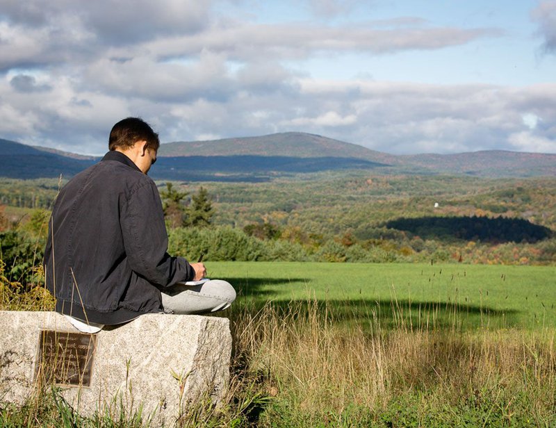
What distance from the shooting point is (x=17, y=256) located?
10.4 meters

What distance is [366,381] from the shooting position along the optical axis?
611 centimetres

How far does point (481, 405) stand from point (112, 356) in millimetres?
2751

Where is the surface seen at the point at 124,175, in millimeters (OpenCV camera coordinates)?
(-1033, -259, 4820)

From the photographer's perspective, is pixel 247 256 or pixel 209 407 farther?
pixel 247 256

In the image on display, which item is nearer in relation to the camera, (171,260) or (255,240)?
(171,260)

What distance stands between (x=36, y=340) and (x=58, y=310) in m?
0.37

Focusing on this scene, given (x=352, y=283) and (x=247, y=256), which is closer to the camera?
(x=352, y=283)

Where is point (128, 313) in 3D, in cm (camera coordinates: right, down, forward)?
(-101, 67, 482)

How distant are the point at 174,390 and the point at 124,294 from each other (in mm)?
721

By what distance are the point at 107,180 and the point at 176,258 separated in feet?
2.34

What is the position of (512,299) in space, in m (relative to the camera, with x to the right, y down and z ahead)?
(5.29, 1.92, 16.19)

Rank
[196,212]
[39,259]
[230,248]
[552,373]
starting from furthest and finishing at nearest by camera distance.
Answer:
[196,212], [230,248], [39,259], [552,373]

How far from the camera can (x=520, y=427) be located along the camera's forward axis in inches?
203

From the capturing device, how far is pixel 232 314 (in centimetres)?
787

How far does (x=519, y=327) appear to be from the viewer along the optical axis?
1012 centimetres

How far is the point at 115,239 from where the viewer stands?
4.77m

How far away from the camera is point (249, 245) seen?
36812 millimetres

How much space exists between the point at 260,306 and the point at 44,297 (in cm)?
437

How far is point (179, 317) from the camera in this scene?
4801 mm

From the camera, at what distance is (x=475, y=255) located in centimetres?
5628

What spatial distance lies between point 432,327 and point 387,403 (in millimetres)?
4261

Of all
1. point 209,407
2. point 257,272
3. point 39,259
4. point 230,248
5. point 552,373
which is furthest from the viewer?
point 230,248
